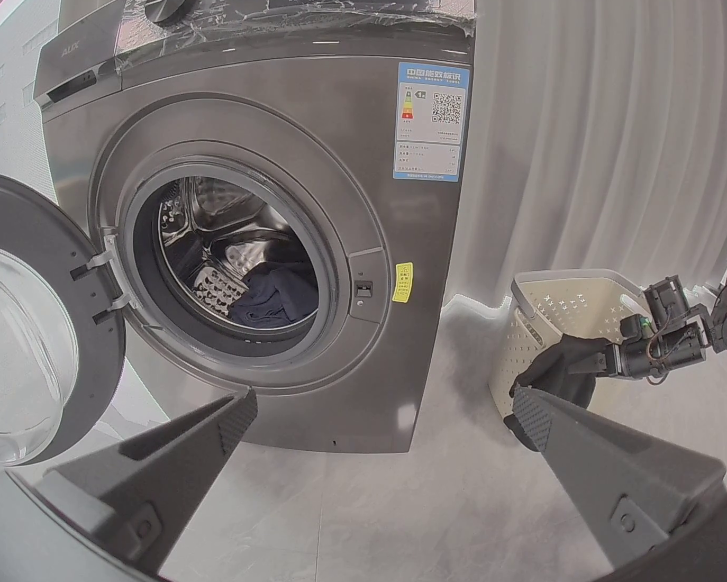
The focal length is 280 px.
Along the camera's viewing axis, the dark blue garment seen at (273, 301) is 52.5 cm out.
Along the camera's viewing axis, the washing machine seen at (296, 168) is 25.8 cm out.
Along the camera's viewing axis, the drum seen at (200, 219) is 61.2 cm out.
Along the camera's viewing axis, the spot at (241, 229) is 62.1 cm out.
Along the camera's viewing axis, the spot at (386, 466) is 57.4 cm out.
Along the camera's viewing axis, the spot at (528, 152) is 68.0 cm out.
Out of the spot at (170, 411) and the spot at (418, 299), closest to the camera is the spot at (418, 299).
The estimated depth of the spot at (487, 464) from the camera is 55.7 cm.
